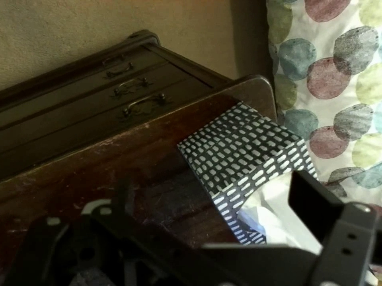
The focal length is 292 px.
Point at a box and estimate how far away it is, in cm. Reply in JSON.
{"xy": [239, 146], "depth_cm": 33.4}
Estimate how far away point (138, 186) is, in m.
0.436
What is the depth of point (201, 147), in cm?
37.3
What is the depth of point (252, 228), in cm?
32.9
